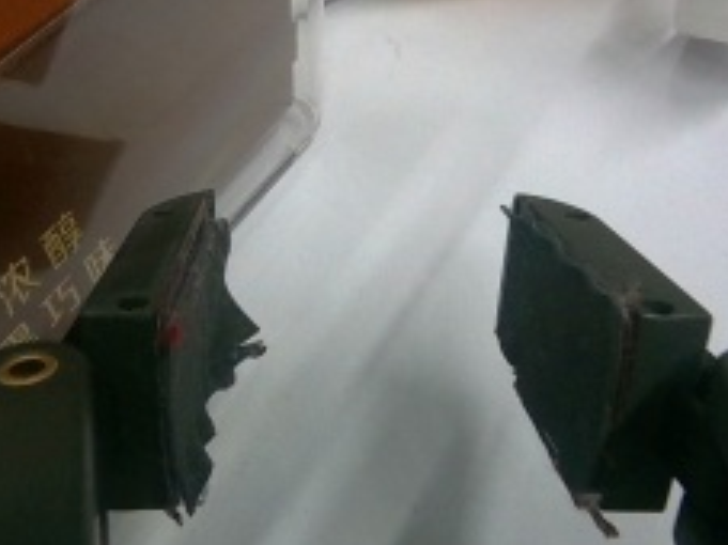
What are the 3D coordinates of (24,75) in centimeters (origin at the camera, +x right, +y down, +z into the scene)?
(-4.0, -2.3, 7.7)

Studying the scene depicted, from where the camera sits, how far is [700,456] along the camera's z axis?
72 mm

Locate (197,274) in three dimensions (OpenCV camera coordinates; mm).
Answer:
(-20, 0, 81)

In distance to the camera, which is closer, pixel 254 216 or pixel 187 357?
pixel 187 357

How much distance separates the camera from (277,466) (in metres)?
0.114

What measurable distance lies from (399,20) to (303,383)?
102 mm

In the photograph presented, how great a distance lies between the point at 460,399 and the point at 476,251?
31 mm

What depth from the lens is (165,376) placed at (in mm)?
67

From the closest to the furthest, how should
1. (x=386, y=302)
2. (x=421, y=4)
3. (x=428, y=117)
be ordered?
(x=386, y=302) < (x=428, y=117) < (x=421, y=4)

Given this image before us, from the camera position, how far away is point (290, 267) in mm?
135

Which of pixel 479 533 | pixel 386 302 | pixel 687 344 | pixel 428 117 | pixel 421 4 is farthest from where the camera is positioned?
pixel 421 4

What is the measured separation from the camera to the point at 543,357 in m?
0.087

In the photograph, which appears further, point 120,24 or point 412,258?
point 412,258

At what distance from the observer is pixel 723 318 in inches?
5.33

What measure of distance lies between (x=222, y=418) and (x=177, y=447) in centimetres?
4.9

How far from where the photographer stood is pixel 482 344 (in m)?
0.129

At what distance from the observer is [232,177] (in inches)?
5.27

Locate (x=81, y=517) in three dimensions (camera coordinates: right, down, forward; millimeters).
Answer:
(-20, 18, 49)

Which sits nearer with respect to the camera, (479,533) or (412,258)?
(479,533)

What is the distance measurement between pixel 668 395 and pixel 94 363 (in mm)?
57

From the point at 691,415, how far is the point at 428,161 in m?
0.089

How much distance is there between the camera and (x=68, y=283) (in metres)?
0.098

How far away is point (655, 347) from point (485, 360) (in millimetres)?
57
